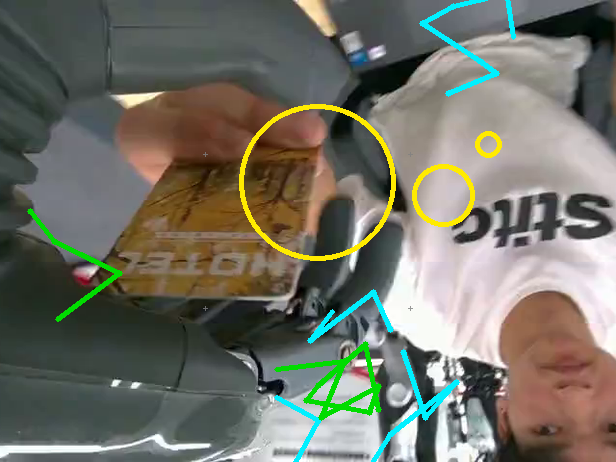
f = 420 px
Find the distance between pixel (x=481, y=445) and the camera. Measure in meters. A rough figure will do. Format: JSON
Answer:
{"value_m": 3.9}
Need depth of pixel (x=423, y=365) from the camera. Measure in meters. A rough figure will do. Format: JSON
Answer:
{"value_m": 1.8}
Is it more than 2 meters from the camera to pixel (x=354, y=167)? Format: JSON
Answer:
{"value": false}
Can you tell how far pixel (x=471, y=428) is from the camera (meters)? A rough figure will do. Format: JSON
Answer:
{"value_m": 3.9}
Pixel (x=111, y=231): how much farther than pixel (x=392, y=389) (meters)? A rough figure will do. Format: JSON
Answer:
{"value_m": 1.3}
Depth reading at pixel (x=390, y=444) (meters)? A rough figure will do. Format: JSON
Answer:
{"value_m": 1.6}
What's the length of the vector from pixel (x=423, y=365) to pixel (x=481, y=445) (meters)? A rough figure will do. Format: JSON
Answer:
{"value_m": 2.8}
